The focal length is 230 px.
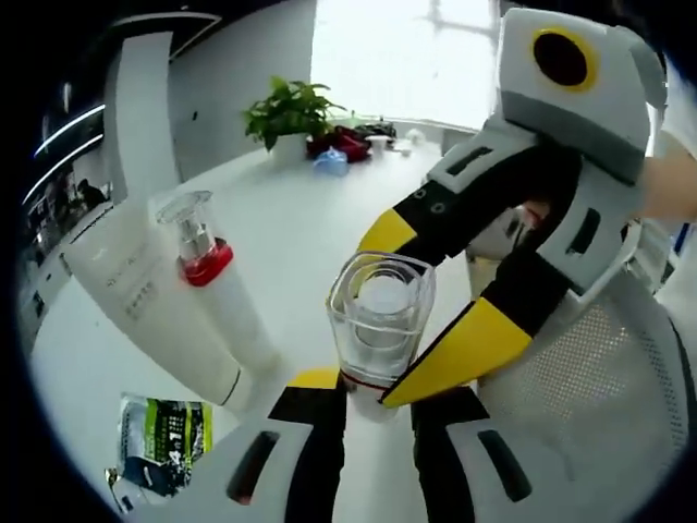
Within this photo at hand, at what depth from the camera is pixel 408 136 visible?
4.614 feet

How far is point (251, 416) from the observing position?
0.151 m

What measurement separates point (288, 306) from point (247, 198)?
421 millimetres

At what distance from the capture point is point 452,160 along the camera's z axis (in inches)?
3.57

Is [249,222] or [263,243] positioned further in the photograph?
[249,222]

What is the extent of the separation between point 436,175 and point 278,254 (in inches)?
11.90

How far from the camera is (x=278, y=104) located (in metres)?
0.634

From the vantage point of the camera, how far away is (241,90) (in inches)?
63.65

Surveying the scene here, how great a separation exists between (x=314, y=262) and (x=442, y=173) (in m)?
0.263

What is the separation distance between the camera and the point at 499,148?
0.271 ft

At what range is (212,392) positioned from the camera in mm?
119

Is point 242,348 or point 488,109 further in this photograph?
point 488,109

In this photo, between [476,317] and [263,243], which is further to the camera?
[263,243]

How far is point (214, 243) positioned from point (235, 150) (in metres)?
2.773

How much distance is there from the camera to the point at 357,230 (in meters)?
0.396

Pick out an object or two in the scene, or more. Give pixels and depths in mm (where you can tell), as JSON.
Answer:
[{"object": "potted plant", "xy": [289, 114], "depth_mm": 619}, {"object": "white tube", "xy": [136, 300]}, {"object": "white table", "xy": [294, 234], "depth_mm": 383}, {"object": "red-collared pump bottle", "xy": [212, 294], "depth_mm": 118}, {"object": "mesh chair", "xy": [594, 371]}, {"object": "clear bottle", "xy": [376, 321]}]

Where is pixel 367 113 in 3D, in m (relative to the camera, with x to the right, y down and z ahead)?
(-0.030, -1.440, 1.804)

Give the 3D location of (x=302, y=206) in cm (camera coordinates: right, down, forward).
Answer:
(-15.0, -13.5, 47.7)
